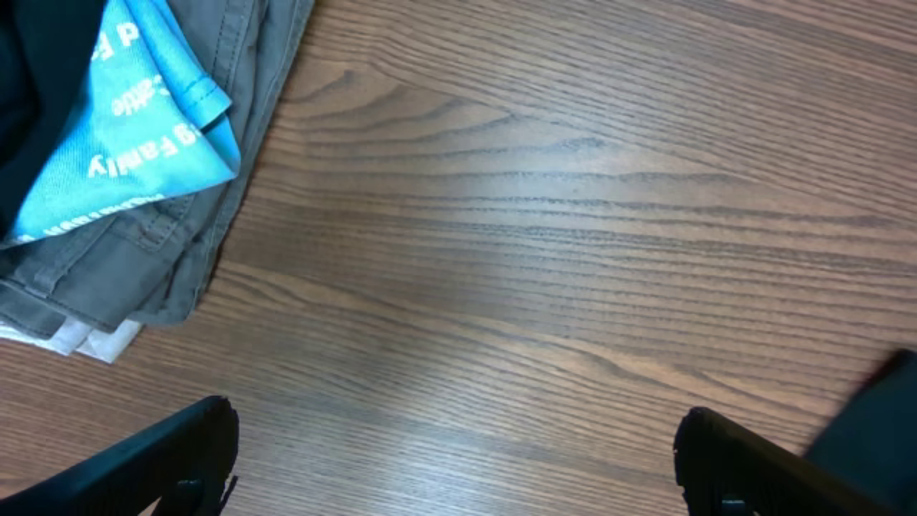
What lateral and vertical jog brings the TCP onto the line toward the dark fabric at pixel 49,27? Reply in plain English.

Correction is 14.7 cm to the left and 7.4 cm up.

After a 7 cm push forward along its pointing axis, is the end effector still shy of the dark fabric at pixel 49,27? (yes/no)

Yes

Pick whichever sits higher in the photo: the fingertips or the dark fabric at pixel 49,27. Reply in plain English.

The dark fabric at pixel 49,27 is higher in the photo.

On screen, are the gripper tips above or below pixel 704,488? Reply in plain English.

The gripper tips appear above pixel 704,488 in the image.

